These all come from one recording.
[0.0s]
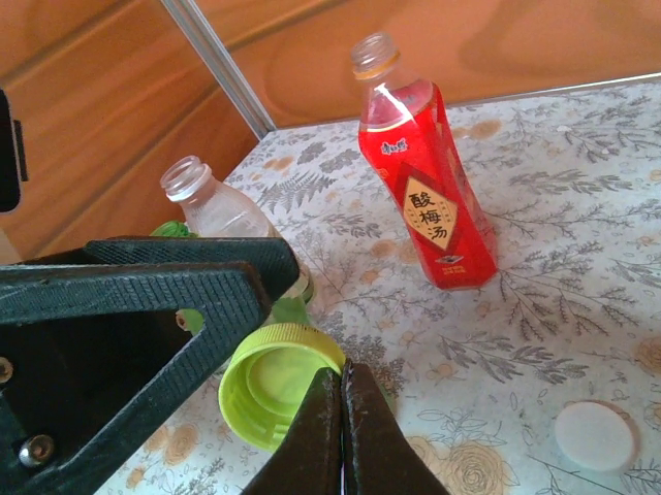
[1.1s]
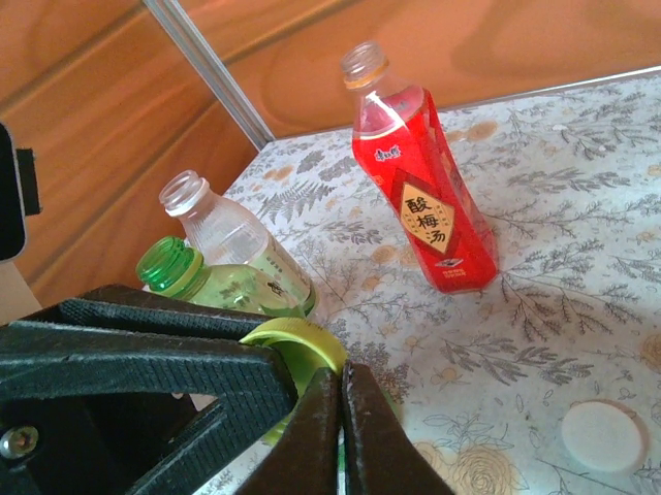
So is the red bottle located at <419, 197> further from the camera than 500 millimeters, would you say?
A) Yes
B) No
B
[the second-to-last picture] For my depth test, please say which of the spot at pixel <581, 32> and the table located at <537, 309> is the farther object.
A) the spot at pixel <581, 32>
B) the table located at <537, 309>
A
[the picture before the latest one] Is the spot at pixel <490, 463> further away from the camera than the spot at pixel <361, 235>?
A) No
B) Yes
A
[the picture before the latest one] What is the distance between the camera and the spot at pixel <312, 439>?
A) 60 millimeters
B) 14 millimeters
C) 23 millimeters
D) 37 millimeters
A
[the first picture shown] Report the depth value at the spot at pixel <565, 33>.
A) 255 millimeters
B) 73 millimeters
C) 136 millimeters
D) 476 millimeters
D
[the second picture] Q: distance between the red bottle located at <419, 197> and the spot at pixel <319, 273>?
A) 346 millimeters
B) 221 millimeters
B
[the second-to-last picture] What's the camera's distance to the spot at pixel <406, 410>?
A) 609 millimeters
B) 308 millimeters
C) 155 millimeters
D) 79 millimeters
B
